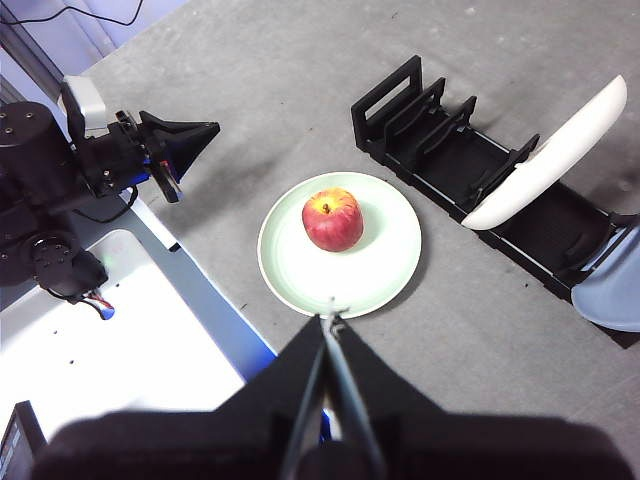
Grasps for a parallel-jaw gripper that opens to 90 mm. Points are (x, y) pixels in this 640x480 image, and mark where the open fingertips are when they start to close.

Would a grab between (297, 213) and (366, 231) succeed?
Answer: Yes

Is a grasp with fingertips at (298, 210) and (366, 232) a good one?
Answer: Yes

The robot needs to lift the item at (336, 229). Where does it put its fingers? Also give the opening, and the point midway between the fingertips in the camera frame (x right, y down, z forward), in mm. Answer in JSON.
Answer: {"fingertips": [[297, 232], [369, 212]], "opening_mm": 90, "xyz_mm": [6, -19, 537]}

